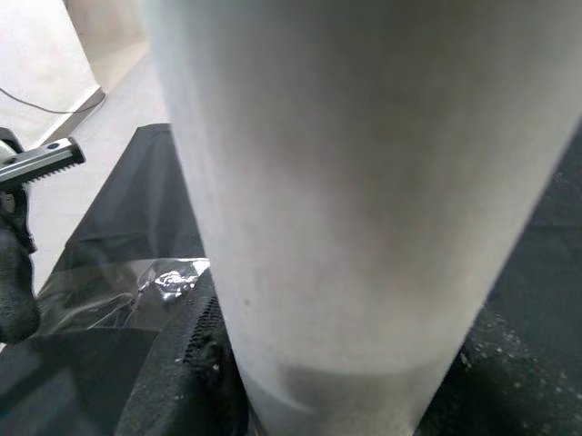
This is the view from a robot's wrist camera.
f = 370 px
Query: Estimate the real-world distance between the spot at pixel x=468, y=49 and the spot at pixel x=207, y=287.
Result: Close to 0.059 m.
Query: What is the range offset of the spot at pixel x=130, y=189 behind the spot at pixel x=31, y=414?
Result: About 0.152 m further away.
Query: Which is the closer of the two, the spot at pixel x=207, y=287 or the spot at pixel x=468, y=49?
Result: The spot at pixel x=468, y=49, it seems.
Query: Find the distance between the spot at pixel x=107, y=237 and the camera.
Result: 0.319 m or so.
Query: Estimate depth: the spot at pixel x=328, y=57.
Result: I'd say 0.035 m.
Query: The spot at pixel x=412, y=388 is how far from the camera?
Result: The camera is 0.057 m from the spot at pixel x=412, y=388.
